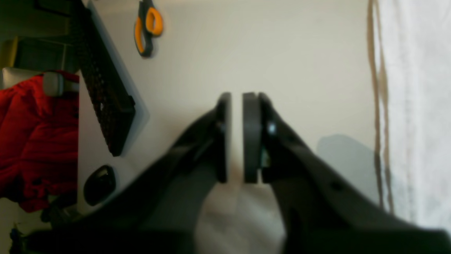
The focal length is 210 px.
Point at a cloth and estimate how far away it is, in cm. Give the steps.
Location: (33, 119)
Edges: (32, 77), (32, 211)
Span in pixels = 211 − 77 = 134 px
True span ≈ 56.7 cm
Distance from the camera = focal length × true span / span in pixels = 210 × 56.7 / 134 = 88.9 cm
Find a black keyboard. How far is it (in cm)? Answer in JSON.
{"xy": [113, 102], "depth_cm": 37.2}
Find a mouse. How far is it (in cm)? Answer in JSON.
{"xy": [101, 181], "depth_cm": 43.4}
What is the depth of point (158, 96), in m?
0.345
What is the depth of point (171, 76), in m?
0.326
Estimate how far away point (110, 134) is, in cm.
39.5
